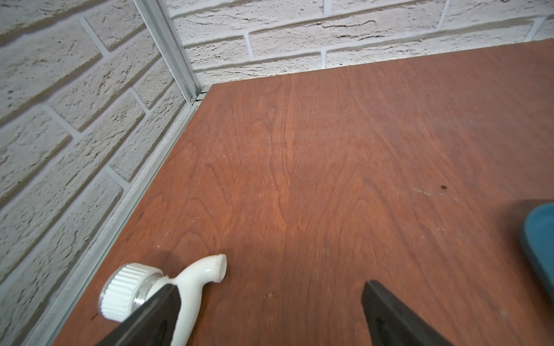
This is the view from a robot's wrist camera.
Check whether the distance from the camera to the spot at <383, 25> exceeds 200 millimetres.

Yes

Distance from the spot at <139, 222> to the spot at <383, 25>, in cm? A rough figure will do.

50 centimetres

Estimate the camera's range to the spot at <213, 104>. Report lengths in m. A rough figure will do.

0.38 metres

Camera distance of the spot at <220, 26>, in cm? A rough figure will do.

39 centimetres

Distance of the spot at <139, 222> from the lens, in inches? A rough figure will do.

10 inches

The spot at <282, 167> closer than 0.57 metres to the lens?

Yes

